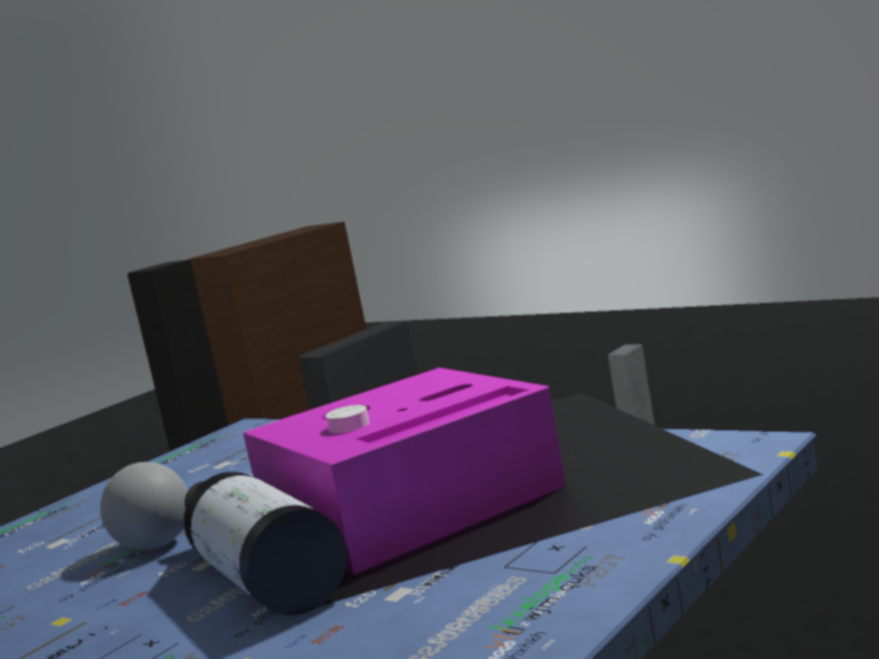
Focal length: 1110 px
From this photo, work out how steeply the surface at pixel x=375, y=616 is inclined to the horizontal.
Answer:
Approx. 0°
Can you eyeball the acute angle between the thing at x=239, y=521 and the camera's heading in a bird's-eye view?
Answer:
Approx. 28°
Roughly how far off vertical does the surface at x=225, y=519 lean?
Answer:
Approx. 46°
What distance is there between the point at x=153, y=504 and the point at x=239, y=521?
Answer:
Approx. 155 mm
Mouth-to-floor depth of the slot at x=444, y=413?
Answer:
Approx. 6 mm
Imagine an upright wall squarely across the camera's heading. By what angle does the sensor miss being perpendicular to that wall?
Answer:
Approx. 79°
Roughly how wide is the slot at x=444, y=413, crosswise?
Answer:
Approx. 28 mm
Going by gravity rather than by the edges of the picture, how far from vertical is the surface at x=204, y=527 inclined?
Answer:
Approx. 23°
